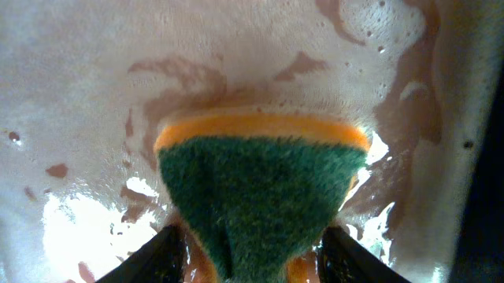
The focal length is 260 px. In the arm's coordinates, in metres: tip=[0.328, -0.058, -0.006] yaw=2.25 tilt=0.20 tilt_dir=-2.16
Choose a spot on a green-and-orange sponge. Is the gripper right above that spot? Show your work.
Green-and-orange sponge: at (260, 181)
Where the gripper would land: (250, 232)
Offset right in the picture ≈ 0.003 m
Offset up in the picture ≈ 0.028 m
Picture right, in the arm's axes = (cos(yaw), sin(yaw)) = (cos(2.25), sin(2.25)) = (-0.628, 0.778)
Picture up, in the arm's axes = (-sin(yaw), cos(yaw)) = (-0.778, -0.628)
Move = offset right × picture right + offset up × picture up = 0.003 × (-0.628, 0.778) + 0.028 × (-0.778, -0.628) = (-0.024, -0.015) m
Target = tip + move = (0.328, -0.058) + (-0.024, -0.015) = (0.304, -0.073) m
Distance to move = √((-0.024)² + (-0.015)²) = 0.028 m
Lined up (within 0.02 m)? 0.028 ≥ 0.02, so no
